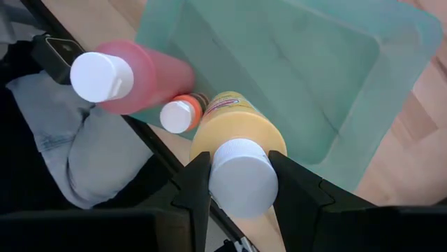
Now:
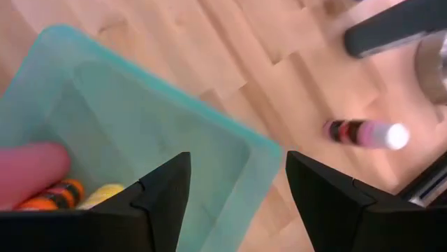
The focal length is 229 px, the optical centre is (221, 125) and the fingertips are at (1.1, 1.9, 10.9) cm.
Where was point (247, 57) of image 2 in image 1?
out of view
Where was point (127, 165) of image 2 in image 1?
[247, 80]
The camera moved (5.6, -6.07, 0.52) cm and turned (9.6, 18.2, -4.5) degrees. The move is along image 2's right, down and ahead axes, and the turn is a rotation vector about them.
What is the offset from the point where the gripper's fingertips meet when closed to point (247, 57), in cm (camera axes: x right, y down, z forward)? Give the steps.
In image 1: out of view, so can't triangulate
Estimated depth ~ 29.9 cm
Right of the camera = (x - centre x) * depth / focal length = (247 - 221) * 29.9 / 229 = 3.4 cm
Down from the camera = (y - centre y) * depth / focal length = (57 - 125) * 29.9 / 229 = -8.9 cm
From the fingertips = (right, down, depth) - fingertips = (3.4, -8.9, 29.9) - (1.1, 1.9, 10.9) = (2.3, -10.8, 19.0) cm
Between the fingers? no
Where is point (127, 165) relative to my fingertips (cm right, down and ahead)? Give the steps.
In image 1: (247, 80)
Lens distortion: small
Corrected for the turn = (247, 80) rotated by (-9.6, -18.2, 4.5) degrees = (176, 118)
Shift in x = 176 - 127 = 49 px
Pixels from centre = 176 - 221 = -45 px
Depth = (focal length * move right - pixels from centre * move ahead) / shift = (229 * 5.6 - (-45) * 0.52) / 49 = (1282.4 - (-23.4)) / 49 = 1305.8 / 49 = 26.6 cm
Right of the camera = (x - centre x) * depth / focal length = (127 - 221) * 26.6 / 229 = -10.9 cm
Down from the camera = (y - centre y) * depth / focal length = (165 - 125) * 26.6 / 229 = 4.6 cm
From the fingertips = (right, down, depth) - fingertips = (-10.9, 4.6, 26.6) - (1.1, 1.9, 10.9) = (-12.0, 2.7, 15.7) cm
Between the fingers? no
